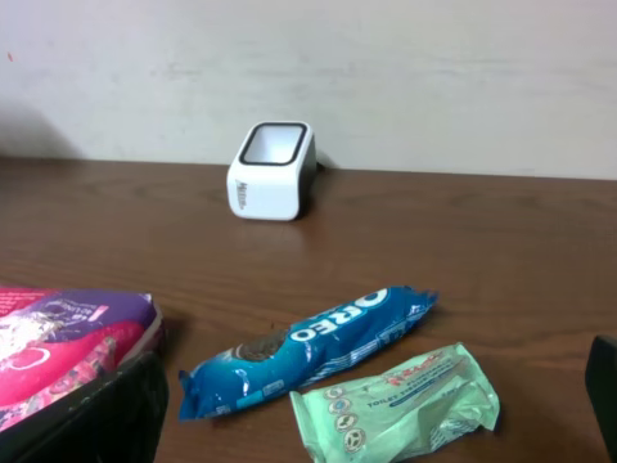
Q1. To shift a digital zoom from framing the green packet near column 386, row 417 to framing the blue Oreo pack, which horizontal direction must the view pan in the image, right or left?
A1. left

Q2. A person stands across from the camera looking straight at it. To that person, is the green packet near column 386, row 417 on the left or right side of the blue Oreo pack?
A2. left

